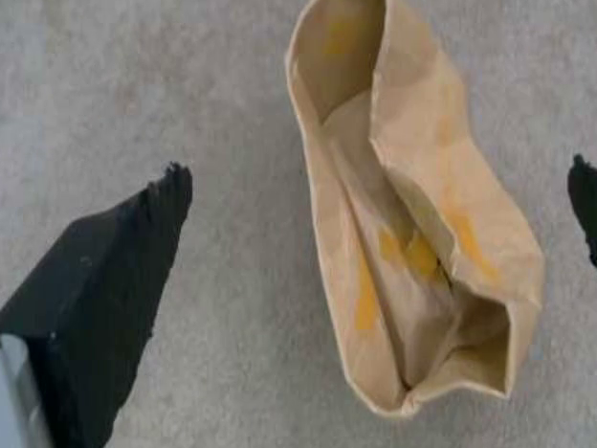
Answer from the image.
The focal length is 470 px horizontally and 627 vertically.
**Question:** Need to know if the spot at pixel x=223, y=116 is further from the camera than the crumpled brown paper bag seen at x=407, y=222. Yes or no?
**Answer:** yes

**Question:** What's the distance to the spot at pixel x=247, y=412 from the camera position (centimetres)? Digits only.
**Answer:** 27.4

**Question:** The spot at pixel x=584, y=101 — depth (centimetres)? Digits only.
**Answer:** 27.6

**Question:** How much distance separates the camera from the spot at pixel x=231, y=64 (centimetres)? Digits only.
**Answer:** 32.2

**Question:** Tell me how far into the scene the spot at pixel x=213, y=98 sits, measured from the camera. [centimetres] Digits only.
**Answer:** 31.9

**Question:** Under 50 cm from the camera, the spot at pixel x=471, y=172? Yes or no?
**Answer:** yes

